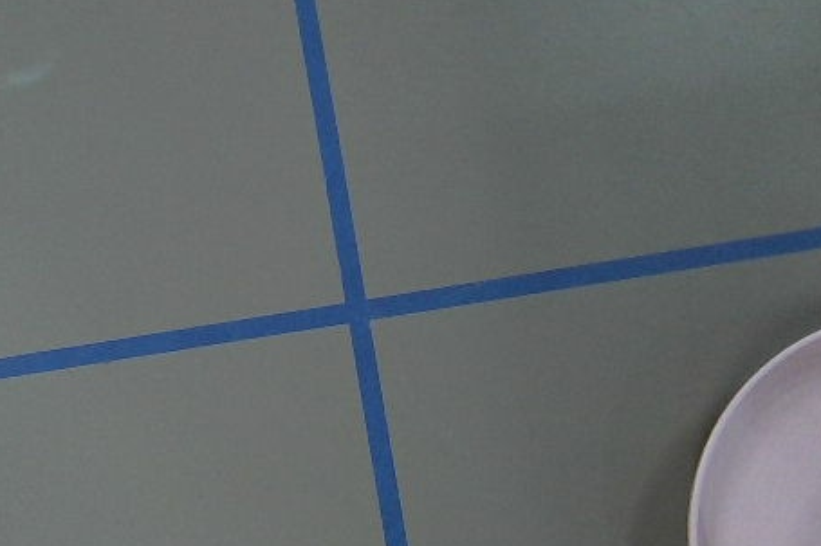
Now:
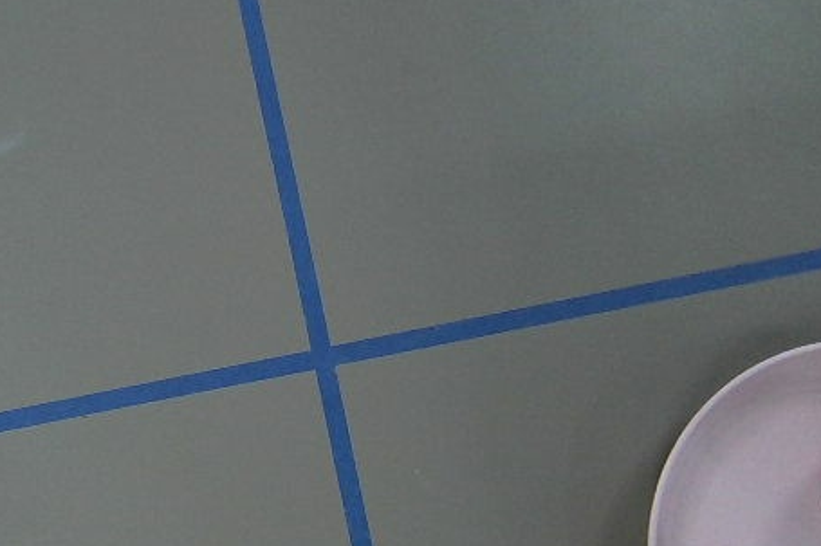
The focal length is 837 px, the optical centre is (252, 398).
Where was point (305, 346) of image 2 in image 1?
[340, 298]
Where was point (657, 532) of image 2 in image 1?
[699, 503]
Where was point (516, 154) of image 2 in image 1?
[568, 106]
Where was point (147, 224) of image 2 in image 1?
[178, 164]
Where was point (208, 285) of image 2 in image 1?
[241, 231]
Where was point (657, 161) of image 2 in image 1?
[715, 119]
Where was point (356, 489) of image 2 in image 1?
[387, 448]
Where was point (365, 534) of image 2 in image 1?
[394, 495]
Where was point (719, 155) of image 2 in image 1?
[779, 116]
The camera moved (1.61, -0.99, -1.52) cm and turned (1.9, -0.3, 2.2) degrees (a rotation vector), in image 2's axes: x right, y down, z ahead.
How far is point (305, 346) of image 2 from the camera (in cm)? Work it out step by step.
Match in image 1: (340, 298)
Lens distortion: small
Without the rotation = (340, 298) rotated by (-1.9, 0.3, -2.2) degrees = (341, 323)
Disparity in x = 341 - 305 = 36 px
Pixels from centre = 341 - 252 = 89 px
Depth = (focal length * move right - pixels from centre * move ahead) / disparity = (837 * 1.61 - 89 * (-1.52)) / 36 = (1347.57 - (-135.28)) / 36 = 1482.85 / 36 = 41.2 cm
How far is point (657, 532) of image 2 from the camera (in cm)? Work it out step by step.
Match in image 1: (699, 503)
Lens distortion: small
Without the rotation = (699, 503) rotated by (-1.9, 0.3, -2.2) degrees = (711, 514)
Disparity in x = 711 - 657 = 54 px
Pixels from centre = 711 - 252 = 459 px
Depth = (focal length * move right - pixels from centre * move ahead) / disparity = (837 * 1.61 - 459 * (-1.52)) / 54 = (1347.57 - (-697.68)) / 54 = 2045.25 / 54 = 37.9 cm
